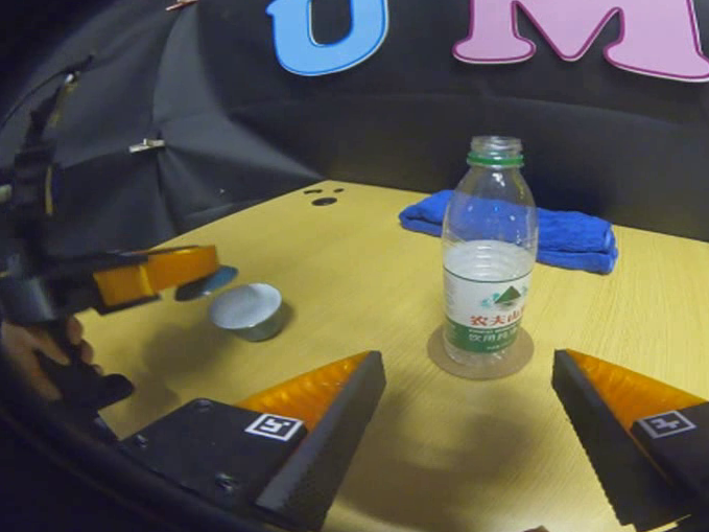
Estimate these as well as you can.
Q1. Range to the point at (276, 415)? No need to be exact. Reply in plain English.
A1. It's roughly 10 centimeters from the lens.

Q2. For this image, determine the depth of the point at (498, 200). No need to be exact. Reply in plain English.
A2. Estimated at 17 centimeters.

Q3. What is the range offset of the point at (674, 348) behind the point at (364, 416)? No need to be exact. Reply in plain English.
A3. Estimated 5 centimeters.

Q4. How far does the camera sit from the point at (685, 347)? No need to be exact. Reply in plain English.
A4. 17 centimeters, roughly.

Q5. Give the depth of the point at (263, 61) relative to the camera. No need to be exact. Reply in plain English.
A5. Around 54 centimeters.

